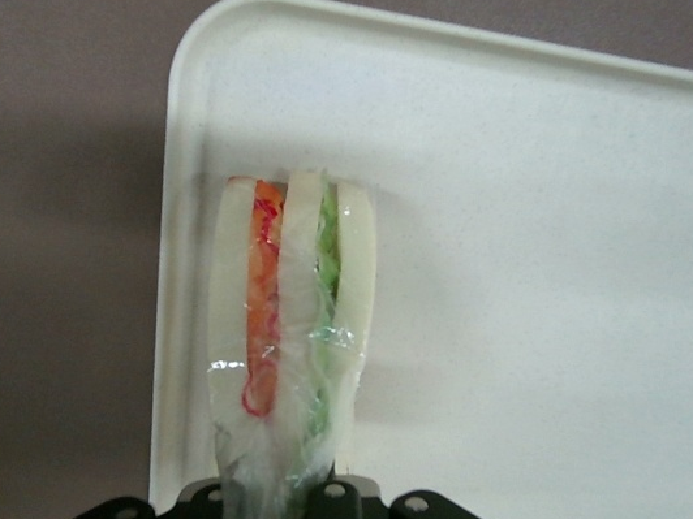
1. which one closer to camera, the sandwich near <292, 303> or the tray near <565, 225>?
the sandwich
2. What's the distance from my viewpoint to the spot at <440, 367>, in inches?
8.4 in
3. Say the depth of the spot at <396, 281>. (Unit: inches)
8.0 in
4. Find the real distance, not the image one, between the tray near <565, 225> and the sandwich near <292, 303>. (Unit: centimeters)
11.7 cm
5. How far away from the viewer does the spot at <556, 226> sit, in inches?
7.8 in
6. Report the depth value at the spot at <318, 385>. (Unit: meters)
0.139 m
